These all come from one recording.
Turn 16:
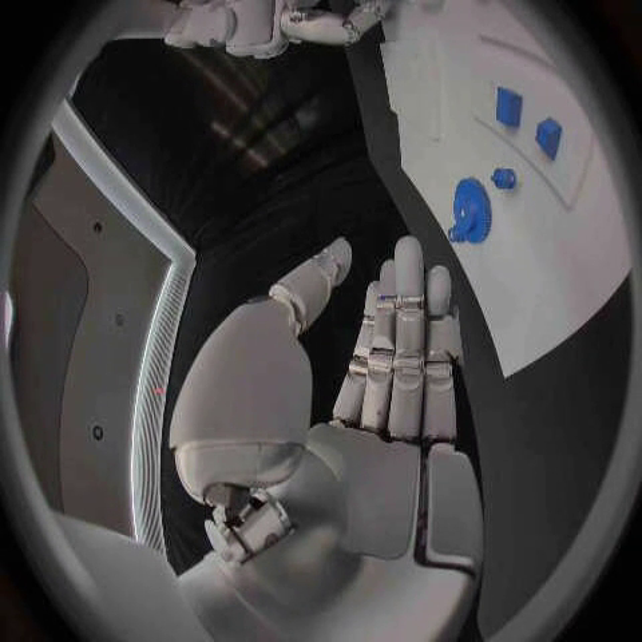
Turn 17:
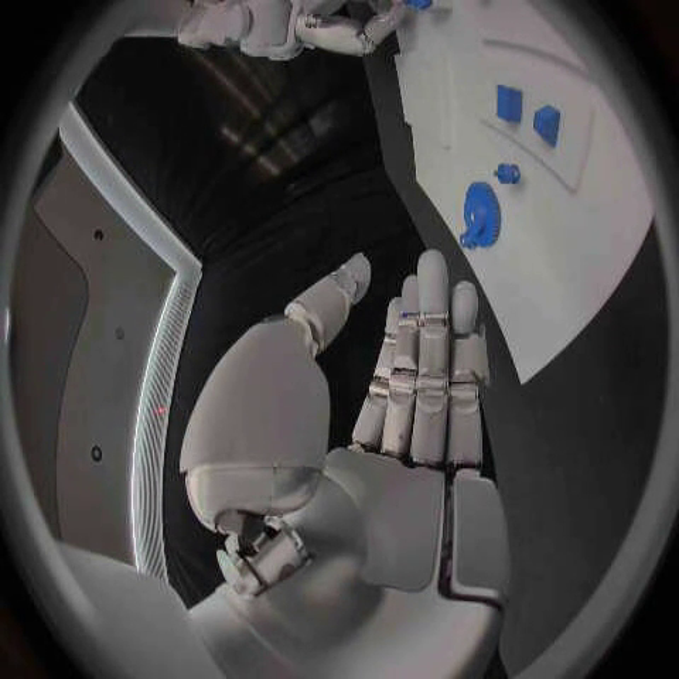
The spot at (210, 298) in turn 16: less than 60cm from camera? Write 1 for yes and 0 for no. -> 0
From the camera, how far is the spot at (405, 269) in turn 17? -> That's 70.2cm.
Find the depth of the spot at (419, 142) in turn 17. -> It's about 26.4cm away.
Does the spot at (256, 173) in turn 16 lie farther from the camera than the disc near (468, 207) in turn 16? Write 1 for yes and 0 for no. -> 1
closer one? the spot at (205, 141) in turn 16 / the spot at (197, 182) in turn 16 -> The spot at (205, 141) in turn 16 sits closer.
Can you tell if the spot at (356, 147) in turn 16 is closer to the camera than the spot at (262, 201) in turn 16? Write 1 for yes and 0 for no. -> 1
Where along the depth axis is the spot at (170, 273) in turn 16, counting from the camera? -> 120.4cm, roughly.
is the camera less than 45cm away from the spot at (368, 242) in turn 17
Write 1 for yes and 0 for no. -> 0
